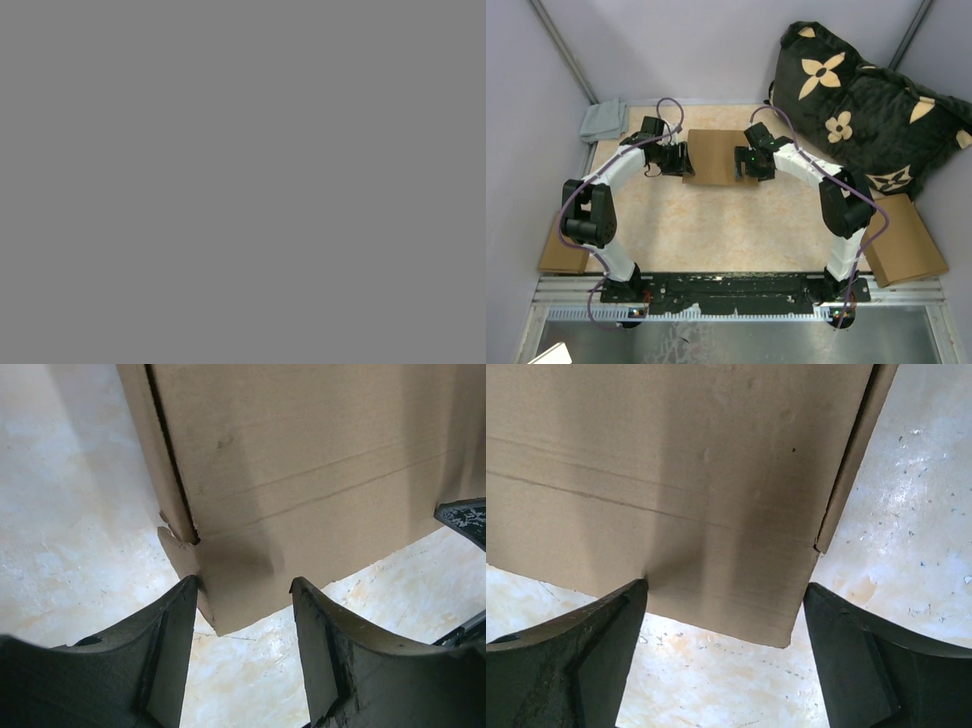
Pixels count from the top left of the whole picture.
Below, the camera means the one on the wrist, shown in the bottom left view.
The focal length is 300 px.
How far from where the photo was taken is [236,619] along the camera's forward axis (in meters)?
0.161

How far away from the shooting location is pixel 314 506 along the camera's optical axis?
0.161 meters

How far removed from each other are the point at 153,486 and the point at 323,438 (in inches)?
4.14

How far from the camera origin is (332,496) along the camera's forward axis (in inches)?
6.48

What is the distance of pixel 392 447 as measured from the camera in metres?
0.174

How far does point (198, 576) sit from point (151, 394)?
83 mm

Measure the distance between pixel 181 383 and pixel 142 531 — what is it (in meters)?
0.110

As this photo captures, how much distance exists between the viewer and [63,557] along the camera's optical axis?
18.3 centimetres

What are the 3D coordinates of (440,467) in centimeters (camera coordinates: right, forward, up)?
(13.3, 20.1, 5.4)

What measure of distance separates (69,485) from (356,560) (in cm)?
18.0

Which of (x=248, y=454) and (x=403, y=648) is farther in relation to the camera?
(x=248, y=454)

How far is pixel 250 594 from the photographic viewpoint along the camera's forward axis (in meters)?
0.160

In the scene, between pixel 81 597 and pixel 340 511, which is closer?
pixel 340 511

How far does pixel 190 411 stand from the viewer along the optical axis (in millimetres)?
116

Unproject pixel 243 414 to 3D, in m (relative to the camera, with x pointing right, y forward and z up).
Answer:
(-0.001, 0.126, 0.056)

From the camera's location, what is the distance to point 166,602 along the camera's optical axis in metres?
0.109

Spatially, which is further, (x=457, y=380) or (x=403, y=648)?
(x=457, y=380)

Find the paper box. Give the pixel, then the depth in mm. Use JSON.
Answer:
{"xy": [303, 462], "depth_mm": 149}
